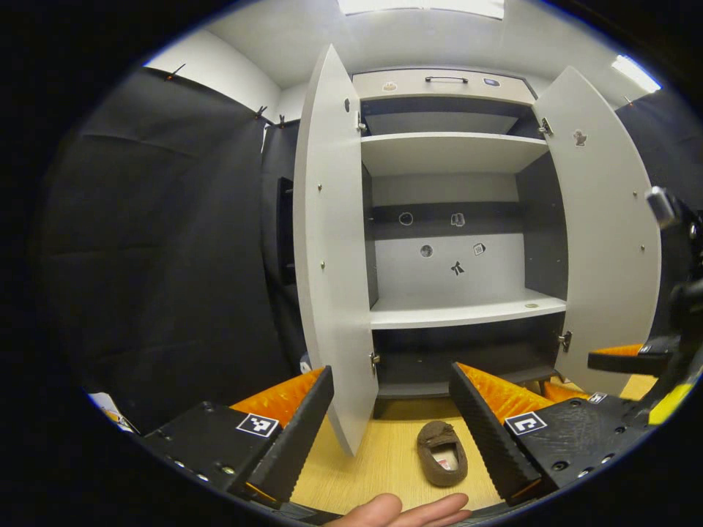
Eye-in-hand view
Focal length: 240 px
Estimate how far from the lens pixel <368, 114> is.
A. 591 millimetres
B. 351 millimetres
A
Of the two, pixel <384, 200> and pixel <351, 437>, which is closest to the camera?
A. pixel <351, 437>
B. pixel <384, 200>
A
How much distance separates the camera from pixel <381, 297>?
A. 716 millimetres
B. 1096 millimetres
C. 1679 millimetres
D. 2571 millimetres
A
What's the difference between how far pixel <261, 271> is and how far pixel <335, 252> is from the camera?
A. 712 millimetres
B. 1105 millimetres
A
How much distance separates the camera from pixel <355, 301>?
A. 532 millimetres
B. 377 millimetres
B
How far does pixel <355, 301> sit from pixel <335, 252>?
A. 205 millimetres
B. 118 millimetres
B
